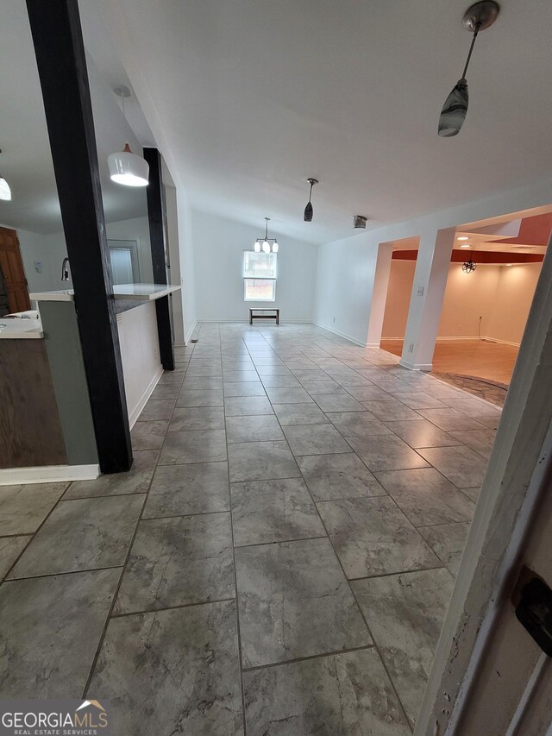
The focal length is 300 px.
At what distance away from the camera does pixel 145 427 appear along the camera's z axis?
2.54 metres

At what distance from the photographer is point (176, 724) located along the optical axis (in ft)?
2.83

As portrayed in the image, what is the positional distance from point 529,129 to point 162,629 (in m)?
3.49

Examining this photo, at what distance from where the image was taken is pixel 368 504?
1758 millimetres

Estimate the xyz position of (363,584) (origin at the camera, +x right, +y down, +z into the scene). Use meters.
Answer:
(0.38, 0.94, 1.29)

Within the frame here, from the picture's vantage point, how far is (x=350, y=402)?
10.6ft

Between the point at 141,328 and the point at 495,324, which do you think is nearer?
the point at 141,328

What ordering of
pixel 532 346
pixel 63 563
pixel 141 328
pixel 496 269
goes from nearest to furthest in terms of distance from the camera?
pixel 532 346
pixel 63 563
pixel 141 328
pixel 496 269

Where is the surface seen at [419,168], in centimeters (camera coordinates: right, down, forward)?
(137, -190, 284)

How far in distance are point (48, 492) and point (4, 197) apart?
2654 mm

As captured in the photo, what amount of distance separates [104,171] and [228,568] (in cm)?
524

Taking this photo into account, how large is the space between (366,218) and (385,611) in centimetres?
505

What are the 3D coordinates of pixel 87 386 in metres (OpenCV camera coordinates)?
(-1.12, 0.11, 1.76)

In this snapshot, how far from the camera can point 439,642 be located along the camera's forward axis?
509 mm

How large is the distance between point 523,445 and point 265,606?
4.06ft

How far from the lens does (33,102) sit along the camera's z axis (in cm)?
240

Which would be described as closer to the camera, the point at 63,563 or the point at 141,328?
the point at 63,563

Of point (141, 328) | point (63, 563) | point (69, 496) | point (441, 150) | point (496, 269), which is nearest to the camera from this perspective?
point (63, 563)

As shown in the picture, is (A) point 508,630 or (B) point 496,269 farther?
(B) point 496,269

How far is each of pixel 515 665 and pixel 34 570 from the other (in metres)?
1.71

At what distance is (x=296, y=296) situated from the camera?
28.1 ft

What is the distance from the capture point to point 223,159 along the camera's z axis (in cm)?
373

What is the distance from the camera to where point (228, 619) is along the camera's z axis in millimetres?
1133
